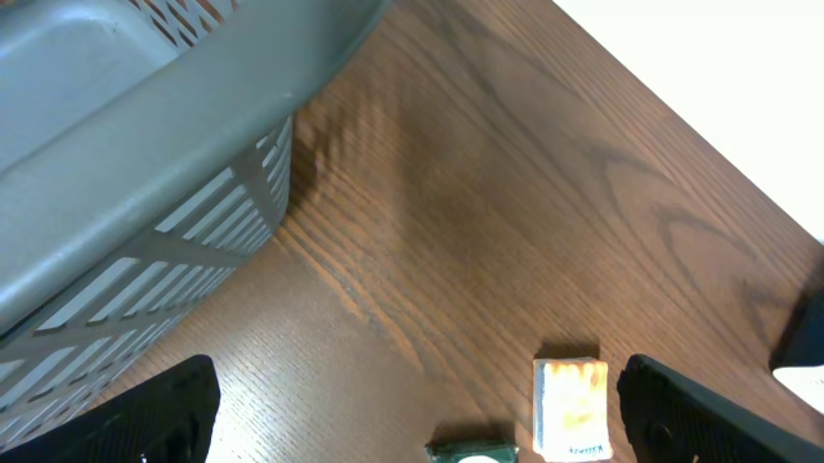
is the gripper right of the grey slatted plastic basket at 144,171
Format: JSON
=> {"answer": true}
